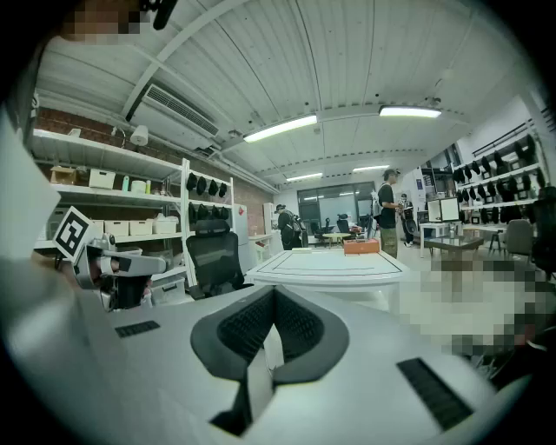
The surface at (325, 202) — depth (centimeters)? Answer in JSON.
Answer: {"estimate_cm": 521.9}
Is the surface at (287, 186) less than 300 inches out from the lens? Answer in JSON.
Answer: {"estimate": true}
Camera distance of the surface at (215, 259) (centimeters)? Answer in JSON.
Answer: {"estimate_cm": 117.1}
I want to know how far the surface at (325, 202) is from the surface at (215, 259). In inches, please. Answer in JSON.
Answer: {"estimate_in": 194.9}
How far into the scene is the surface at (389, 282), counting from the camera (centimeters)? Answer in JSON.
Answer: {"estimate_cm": 41.1}
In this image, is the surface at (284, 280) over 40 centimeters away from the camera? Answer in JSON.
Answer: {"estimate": true}
